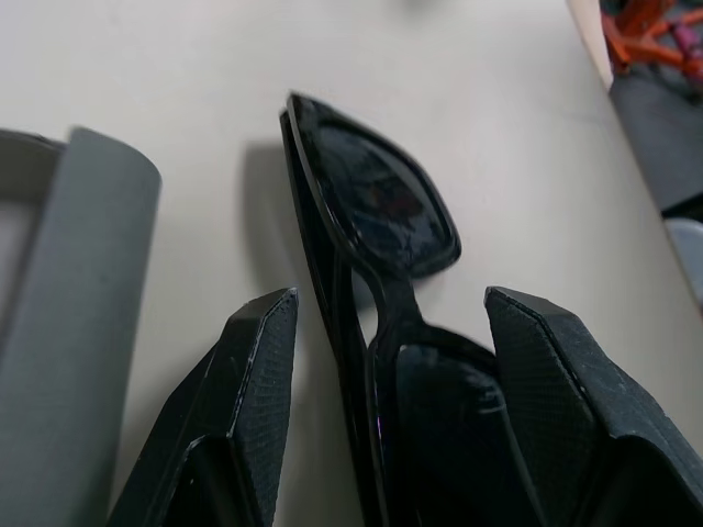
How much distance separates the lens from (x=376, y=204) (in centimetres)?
12.5

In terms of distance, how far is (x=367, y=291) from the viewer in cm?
12.3

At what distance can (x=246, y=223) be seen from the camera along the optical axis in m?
0.128

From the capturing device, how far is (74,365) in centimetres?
7.4

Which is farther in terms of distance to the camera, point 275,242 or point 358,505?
point 275,242

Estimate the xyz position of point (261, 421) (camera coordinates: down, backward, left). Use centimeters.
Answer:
(2.6, -7.2, 1.5)

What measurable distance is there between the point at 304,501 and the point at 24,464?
54 mm

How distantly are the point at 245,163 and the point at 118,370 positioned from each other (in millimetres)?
79

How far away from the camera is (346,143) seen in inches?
5.34

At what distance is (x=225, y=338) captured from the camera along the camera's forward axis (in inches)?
3.06

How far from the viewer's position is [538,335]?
0.253ft

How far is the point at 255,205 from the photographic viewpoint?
13.2 cm

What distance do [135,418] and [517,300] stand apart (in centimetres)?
8.7

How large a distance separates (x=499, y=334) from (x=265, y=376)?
5.8cm

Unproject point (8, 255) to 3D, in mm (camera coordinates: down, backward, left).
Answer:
(-2, -105, 84)

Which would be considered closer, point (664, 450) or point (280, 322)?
point (664, 450)

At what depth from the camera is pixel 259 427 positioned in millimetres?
70

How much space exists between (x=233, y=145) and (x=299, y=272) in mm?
50

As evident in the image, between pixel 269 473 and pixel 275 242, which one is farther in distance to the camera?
pixel 275 242

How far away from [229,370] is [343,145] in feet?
0.281

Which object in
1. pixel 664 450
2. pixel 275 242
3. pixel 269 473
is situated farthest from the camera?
pixel 275 242

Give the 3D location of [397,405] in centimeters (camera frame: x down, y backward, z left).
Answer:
(3.1, -9.5, -1.0)

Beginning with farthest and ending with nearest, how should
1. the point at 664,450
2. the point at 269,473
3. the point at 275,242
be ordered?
the point at 275,242 > the point at 269,473 > the point at 664,450
